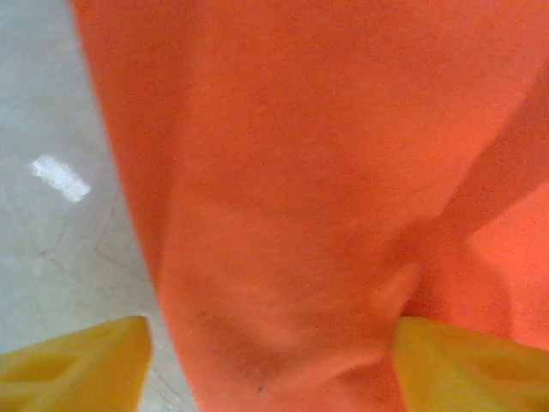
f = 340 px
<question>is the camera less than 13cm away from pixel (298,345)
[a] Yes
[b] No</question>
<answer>[a] Yes</answer>
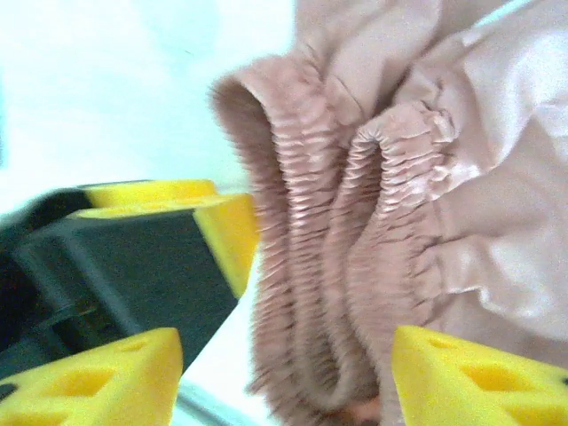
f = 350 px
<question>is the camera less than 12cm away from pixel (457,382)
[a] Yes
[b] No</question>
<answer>[a] Yes</answer>
